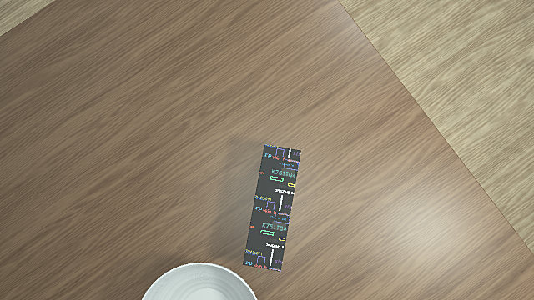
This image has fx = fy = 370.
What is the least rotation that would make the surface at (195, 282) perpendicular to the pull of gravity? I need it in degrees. Approximately 38°.
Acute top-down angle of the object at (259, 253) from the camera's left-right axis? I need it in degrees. Approximately 80°.
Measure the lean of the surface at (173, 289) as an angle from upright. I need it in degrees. Approximately 46°.
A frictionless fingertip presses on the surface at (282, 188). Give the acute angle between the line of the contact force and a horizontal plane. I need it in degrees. Approximately 90°.
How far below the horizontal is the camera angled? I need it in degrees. Approximately 84°.
